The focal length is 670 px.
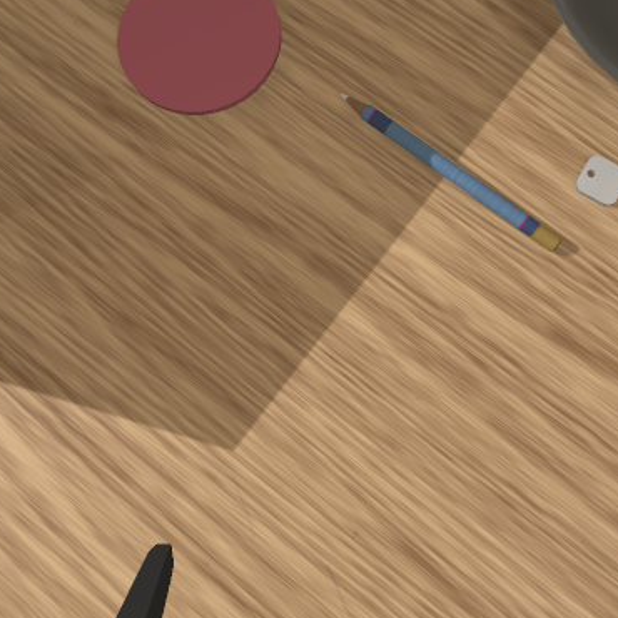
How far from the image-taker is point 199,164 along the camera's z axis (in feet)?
1.117

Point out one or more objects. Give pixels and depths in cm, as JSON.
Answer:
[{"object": "key", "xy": [610, 186], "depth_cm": 31.1}, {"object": "coaster", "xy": [199, 39], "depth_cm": 34.6}, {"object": "pen", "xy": [456, 174], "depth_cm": 31.6}]

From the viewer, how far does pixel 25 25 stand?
0.363 m

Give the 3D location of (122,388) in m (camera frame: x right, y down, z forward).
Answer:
(-0.087, 0.037, 0.329)

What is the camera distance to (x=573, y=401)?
303mm

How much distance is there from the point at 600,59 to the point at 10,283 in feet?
0.967

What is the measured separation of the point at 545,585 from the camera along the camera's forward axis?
294mm

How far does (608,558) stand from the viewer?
0.959 ft

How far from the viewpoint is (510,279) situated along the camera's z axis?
31.4 cm

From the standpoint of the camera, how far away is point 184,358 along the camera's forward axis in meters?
0.327

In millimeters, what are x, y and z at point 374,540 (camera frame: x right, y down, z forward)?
(30, 103, 305)

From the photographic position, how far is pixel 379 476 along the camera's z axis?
309 millimetres
